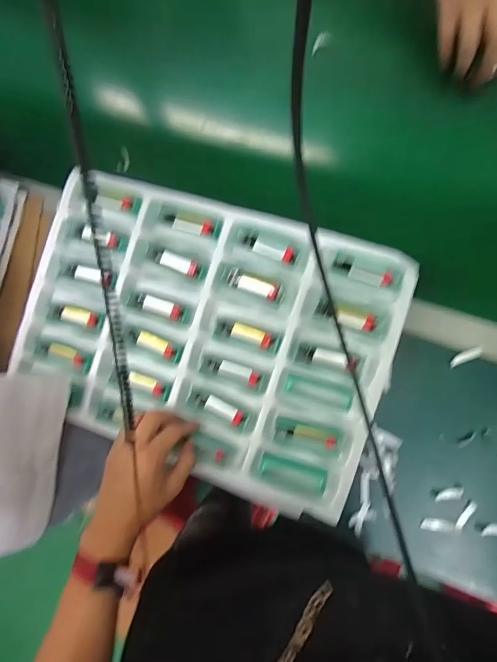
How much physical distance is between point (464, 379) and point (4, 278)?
2.279 feet

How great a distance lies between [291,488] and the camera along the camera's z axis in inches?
16.90

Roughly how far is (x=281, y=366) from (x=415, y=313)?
26.3 cm

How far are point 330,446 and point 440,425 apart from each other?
17.2 centimetres

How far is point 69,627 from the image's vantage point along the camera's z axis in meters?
0.327

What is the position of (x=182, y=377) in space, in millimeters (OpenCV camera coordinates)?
(-81, 58, 452)

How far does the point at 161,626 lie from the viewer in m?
0.419

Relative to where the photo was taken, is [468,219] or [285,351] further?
[468,219]

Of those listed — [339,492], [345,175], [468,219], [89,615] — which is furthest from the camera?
[345,175]

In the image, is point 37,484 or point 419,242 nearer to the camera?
point 37,484

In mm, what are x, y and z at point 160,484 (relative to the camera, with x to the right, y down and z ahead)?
(-92, 161, 381)

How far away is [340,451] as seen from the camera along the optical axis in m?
0.418

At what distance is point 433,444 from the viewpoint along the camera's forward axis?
0.485 m

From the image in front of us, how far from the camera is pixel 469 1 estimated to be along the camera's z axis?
0.430 metres

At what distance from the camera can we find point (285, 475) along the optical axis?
430mm

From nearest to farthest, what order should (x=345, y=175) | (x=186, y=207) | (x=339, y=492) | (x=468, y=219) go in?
1. (x=339, y=492)
2. (x=186, y=207)
3. (x=468, y=219)
4. (x=345, y=175)

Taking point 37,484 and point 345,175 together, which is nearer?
point 37,484

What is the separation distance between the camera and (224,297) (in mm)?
448

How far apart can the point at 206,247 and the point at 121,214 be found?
0.406ft

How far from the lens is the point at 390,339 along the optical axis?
0.417 metres

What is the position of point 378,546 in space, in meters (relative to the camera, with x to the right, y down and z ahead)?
(0.173, 0.286, 0.477)

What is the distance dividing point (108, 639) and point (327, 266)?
0.440 meters

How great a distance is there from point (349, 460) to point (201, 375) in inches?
7.90
